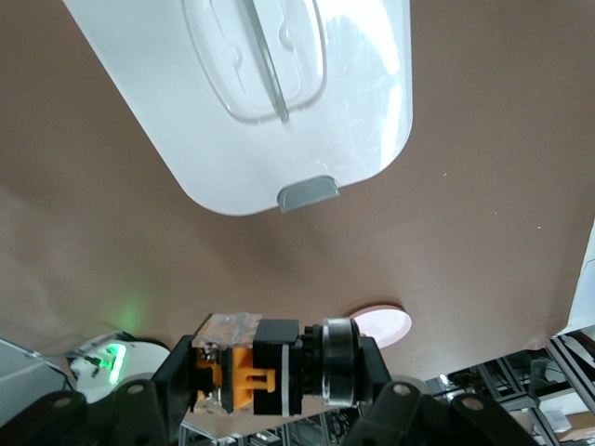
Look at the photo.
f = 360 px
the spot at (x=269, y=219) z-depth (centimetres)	60.3
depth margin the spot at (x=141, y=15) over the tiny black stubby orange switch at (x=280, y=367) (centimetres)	11.9
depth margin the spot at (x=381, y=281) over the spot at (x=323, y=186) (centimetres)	39.5
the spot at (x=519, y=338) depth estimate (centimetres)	107.0
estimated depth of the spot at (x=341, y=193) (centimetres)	58.8
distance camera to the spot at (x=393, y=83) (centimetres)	31.1
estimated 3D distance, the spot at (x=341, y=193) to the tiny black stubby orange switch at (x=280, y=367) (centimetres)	47.4
